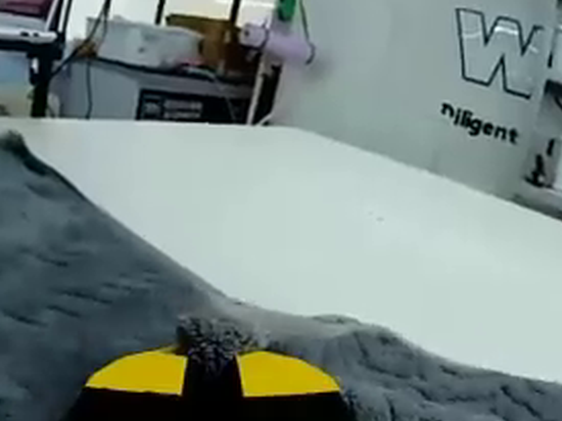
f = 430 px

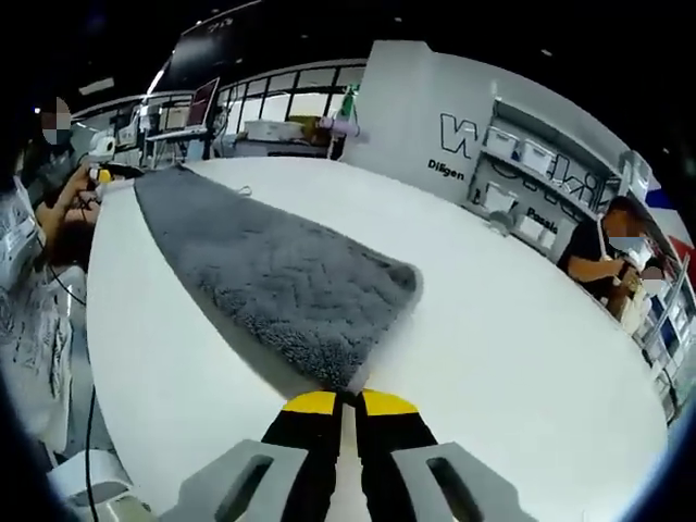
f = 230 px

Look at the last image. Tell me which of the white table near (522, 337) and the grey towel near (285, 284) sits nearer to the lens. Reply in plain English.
Between the white table near (522, 337) and the grey towel near (285, 284), the one that comes first in depth is the grey towel.
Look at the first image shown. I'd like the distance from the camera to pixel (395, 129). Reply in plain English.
Relative to the camera, pixel (395, 129) sits at a depth of 2.65 meters.
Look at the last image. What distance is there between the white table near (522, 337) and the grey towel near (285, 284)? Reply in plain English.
The actual distance between the white table near (522, 337) and the grey towel near (285, 284) is close to 0.27 meters.
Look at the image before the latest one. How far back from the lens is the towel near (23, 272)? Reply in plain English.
The image puts the towel near (23, 272) at a depth of 0.21 meters.
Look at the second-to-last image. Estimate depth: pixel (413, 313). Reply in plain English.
Judging by eye, pixel (413, 313) is 0.32 meters from the camera.
